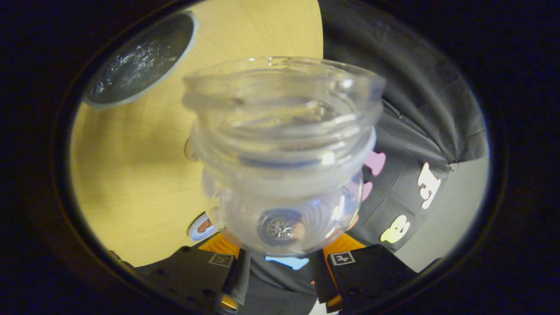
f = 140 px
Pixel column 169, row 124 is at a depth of 188mm.
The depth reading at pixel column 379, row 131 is 758mm.
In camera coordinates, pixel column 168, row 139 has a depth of 201mm.
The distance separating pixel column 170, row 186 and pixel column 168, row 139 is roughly 135mm.
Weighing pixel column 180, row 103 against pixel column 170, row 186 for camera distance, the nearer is pixel column 180, row 103.
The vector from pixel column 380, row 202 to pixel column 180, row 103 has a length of 988mm.
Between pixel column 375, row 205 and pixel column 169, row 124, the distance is 961mm.
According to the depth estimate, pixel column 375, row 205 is 680mm from the camera.
